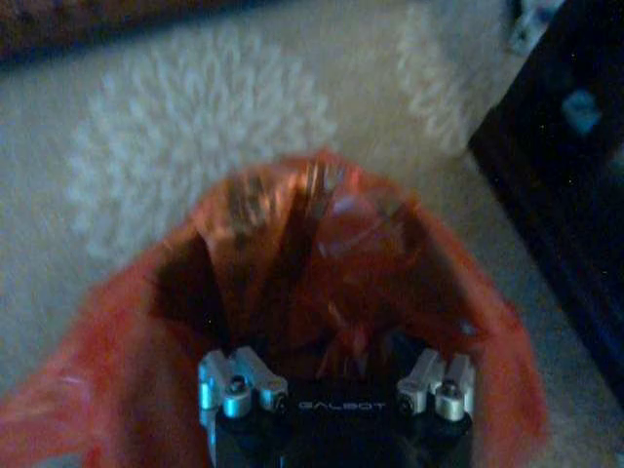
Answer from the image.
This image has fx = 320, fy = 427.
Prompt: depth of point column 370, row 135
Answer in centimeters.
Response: 59.1 centimeters

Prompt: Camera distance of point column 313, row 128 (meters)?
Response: 0.581 meters

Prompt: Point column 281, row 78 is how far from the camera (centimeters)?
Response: 61.1 centimeters

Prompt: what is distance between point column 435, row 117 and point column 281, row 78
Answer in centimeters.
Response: 30.8 centimeters

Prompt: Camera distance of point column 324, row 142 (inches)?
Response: 22.5 inches

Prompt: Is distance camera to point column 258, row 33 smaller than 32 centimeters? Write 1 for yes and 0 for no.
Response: 0

